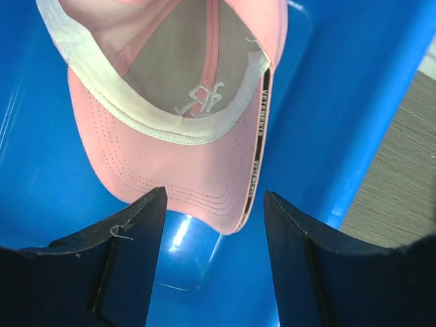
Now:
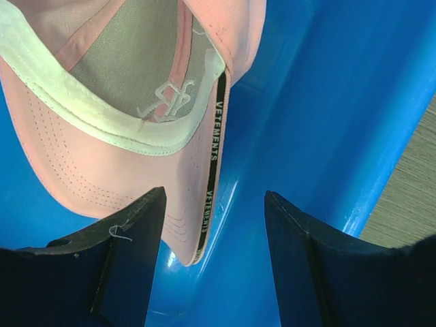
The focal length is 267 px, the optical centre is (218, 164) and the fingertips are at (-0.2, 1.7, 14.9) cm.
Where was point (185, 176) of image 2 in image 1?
[226, 157]
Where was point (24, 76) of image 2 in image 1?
[88, 84]
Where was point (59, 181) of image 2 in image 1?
[111, 173]
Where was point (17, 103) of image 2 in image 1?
[81, 106]
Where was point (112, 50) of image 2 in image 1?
[153, 59]
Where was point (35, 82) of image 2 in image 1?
[96, 89]
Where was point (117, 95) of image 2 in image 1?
[158, 97]
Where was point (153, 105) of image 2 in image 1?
[189, 104]
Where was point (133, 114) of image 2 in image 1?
[173, 113]
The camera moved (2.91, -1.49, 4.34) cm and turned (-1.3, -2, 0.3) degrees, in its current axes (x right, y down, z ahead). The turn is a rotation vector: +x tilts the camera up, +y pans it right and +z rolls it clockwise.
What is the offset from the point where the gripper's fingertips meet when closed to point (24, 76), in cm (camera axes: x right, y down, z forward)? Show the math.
Same point in image 1: (88, 84)
Lens distortion: small
Corrected for the turn = (88, 84) rotated by (1.3, 2, -0.3) degrees = (98, 79)
Parallax in x = 98 − 24 = 74 px
Pixels from centre = 98 − 218 = -120 px
Depth = (focal length × move right − pixels from centre × move ahead) ÷ parallax = (267 × 2.91 − (-120) × 4.34) ÷ 74 = (776.97 − (-520.8)) ÷ 74 = 1297.77 ÷ 74 = 17.5 cm
Right of the camera ≈ -12.9 cm
Down from the camera ≈ -5.9 cm
From the fingertips = (right, down, depth) − fingertips = (-12.9, -5.9, 17.5) − (-0.2, 1.7, 14.9) = (-12.7, -7.6, 2.6) cm
Between the fingers? no
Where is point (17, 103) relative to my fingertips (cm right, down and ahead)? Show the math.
Same point in image 1: (81, 106)
Lens distortion: small
Corrected for the turn = (81, 106) rotated by (1.3, 2, -0.3) degrees = (92, 101)
Parallax in x = 92 − 17 = 75 px
Pixels from centre = 92 − 218 = -126 px
Depth = (focal length × move right − pixels from centre × move ahead) ÷ parallax = (267 × 2.91 − (-126) × 4.34) ÷ 75 = (776.97 − (-546.84)) ÷ 75 = 1323.81 ÷ 75 = 17.7 cm
Right of the camera ≈ -13.5 cm
Down from the camera ≈ -4.1 cm
From the fingertips = (right, down, depth) − fingertips = (-13.5, -4.1, 17.7) − (-0.2, 1.7, 14.9) = (-13.3, -5.8, 2.8) cm
Between the fingers? no
